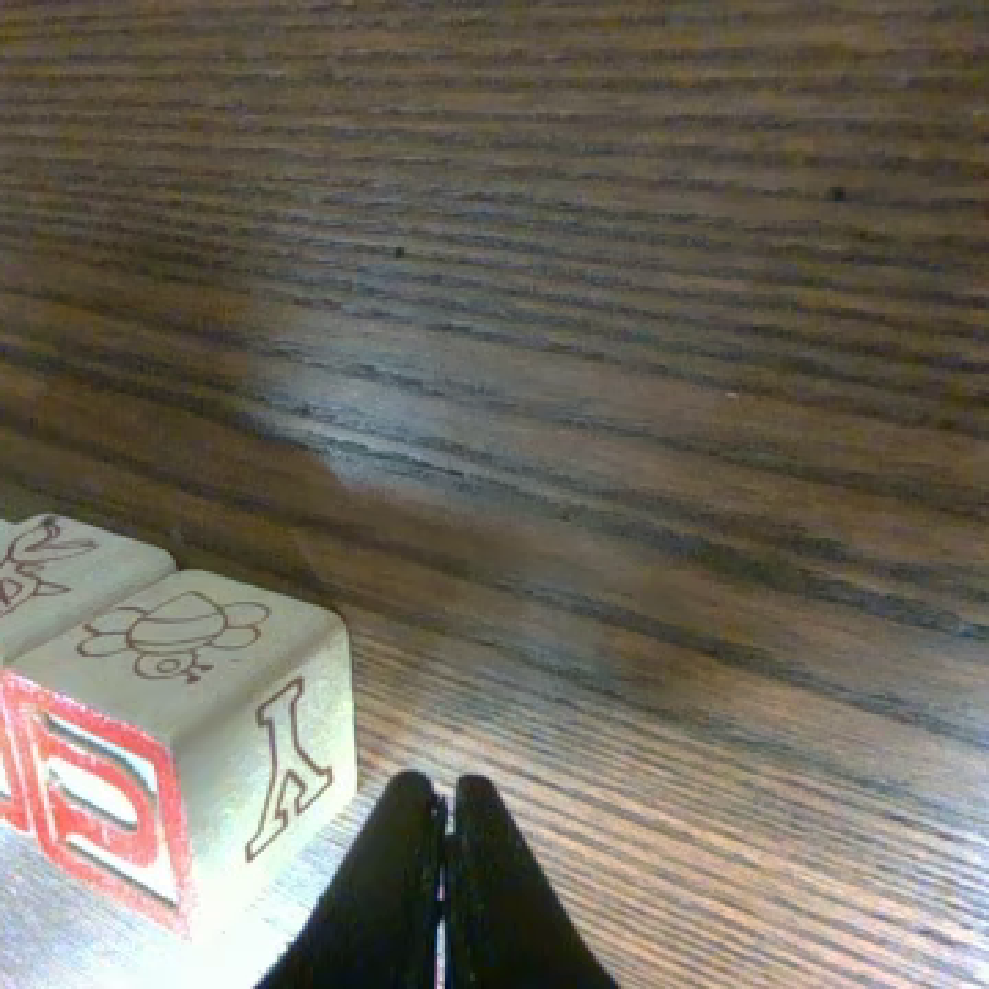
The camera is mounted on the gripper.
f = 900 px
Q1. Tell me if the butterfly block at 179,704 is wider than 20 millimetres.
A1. Yes.

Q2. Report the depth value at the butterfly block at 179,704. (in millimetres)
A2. About 98 millimetres.

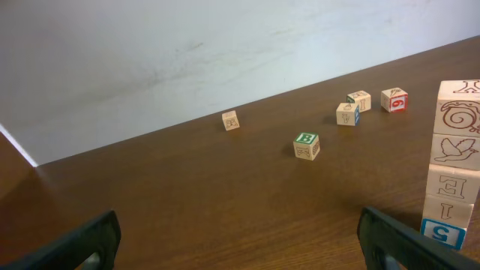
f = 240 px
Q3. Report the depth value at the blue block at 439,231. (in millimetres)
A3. About 221 millimetres.

